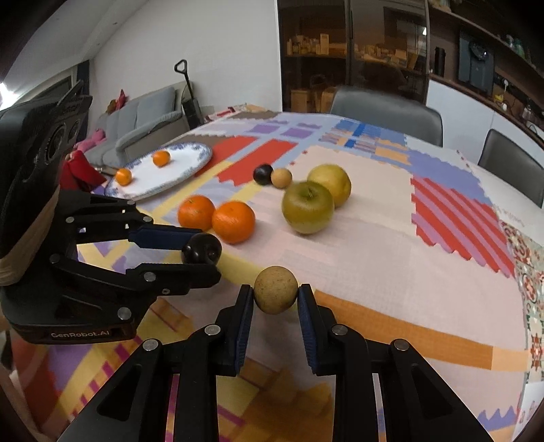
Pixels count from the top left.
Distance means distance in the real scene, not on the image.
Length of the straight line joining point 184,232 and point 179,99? Roughly 2.258 meters in a straight line.
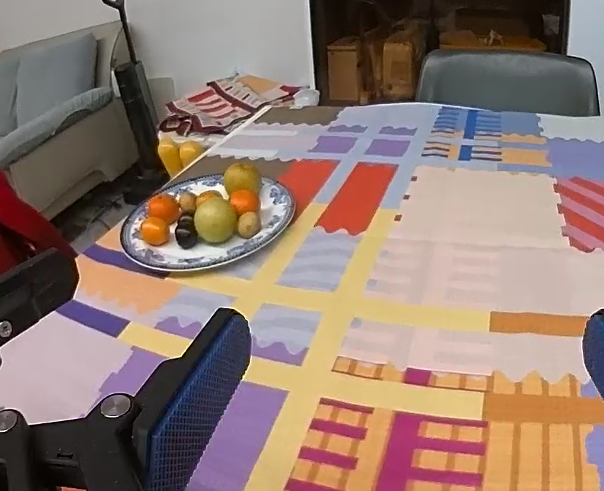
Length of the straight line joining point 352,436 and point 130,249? Roughly 0.327 meters in a straight line.
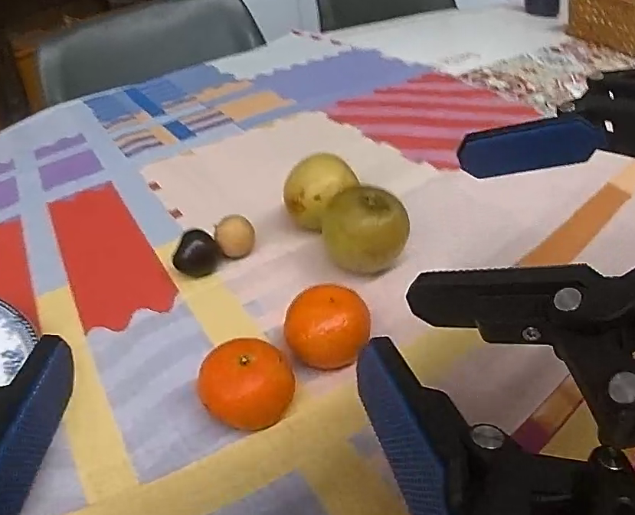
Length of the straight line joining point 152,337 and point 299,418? Roughly 0.094 meters in a straight line.
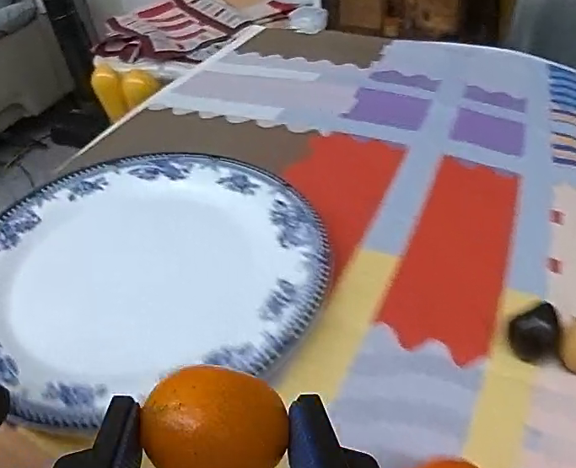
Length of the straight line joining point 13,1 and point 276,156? Roughly 2.006 meters in a straight line.
